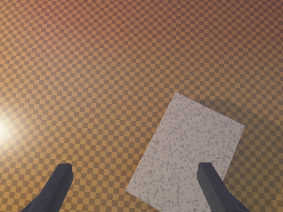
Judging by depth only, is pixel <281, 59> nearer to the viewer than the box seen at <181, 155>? No.
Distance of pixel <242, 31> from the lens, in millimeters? That's 453 mm.
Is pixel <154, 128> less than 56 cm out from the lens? Yes.
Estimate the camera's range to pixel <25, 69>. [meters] Depth: 0.433 m.
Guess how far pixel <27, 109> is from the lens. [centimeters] Its depth is about 40.9 cm.
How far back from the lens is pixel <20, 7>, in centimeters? The camera is 47.4 cm from pixel <20, 7>.
